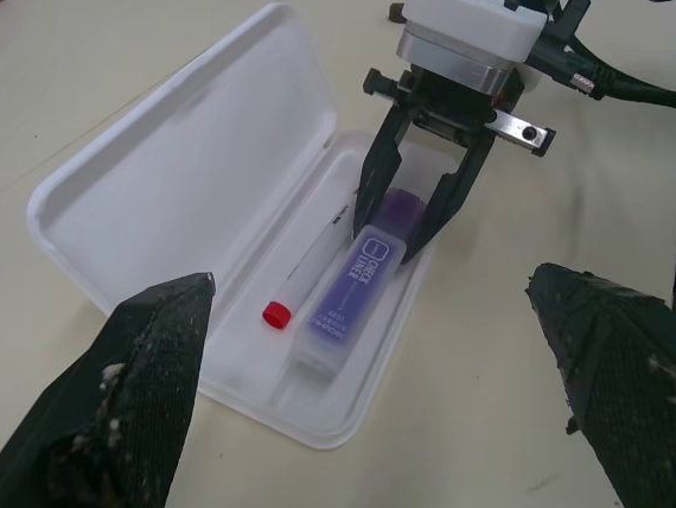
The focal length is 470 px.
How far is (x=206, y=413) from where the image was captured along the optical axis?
0.697ft

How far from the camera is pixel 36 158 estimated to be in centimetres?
32.4

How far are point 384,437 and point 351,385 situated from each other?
28 mm

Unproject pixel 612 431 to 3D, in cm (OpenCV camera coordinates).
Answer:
(4.4, 2.8, 7.4)

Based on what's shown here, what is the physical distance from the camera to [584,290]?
8.3 centimetres

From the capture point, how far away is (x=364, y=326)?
0.771ft

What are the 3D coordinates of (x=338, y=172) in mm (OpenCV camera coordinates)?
(0, -54, 309)

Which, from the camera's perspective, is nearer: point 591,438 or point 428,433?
point 591,438

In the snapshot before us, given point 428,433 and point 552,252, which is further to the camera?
point 552,252

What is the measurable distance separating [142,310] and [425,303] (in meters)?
0.190

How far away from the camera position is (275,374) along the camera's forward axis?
0.223 meters

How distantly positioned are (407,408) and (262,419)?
66 mm

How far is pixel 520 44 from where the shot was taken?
15.6cm

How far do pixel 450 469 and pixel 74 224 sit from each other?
0.182m

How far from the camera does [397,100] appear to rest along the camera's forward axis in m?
0.237

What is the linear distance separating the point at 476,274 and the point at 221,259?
0.139 metres

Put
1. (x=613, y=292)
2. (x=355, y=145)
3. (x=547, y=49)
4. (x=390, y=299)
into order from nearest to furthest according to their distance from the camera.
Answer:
(x=613, y=292) → (x=547, y=49) → (x=390, y=299) → (x=355, y=145)

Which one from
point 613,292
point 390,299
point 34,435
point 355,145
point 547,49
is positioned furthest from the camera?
point 355,145

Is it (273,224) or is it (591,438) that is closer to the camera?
(591,438)

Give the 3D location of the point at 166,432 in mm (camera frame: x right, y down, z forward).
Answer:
(-27, 28, 73)

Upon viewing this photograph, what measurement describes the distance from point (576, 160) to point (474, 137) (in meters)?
0.139

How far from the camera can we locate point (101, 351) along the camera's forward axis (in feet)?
0.219

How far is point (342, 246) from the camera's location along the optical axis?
268 mm
